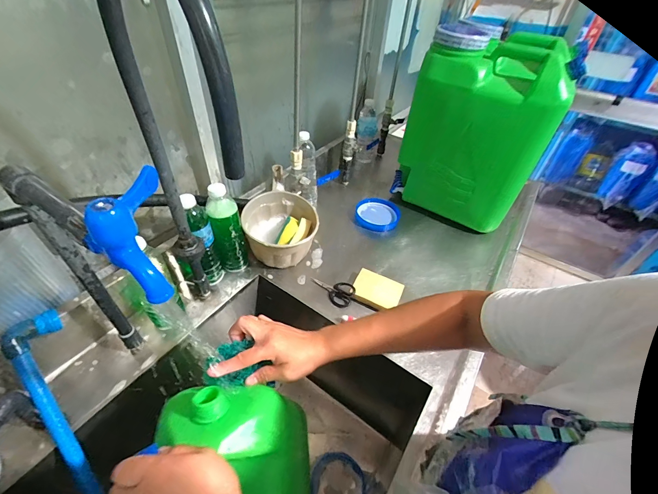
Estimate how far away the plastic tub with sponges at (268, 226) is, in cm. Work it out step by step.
Edges: (240, 223), (320, 223)
Real size ≈ 18.6 cm
Apparent size = 320 - 240 = 80 px
Focal length ≈ 300 px
Distance from the camera = focal length × real size / apparent size = 300 × 18.6 / 80 = 69.8 cm
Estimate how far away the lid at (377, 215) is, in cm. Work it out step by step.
Edges: (354, 215), (400, 215)
Real size ≈ 13.3 cm
Apparent size = 400 - 354 = 46 px
Distance from the camera = focal length × real size / apparent size = 300 × 13.3 / 46 = 86.7 cm
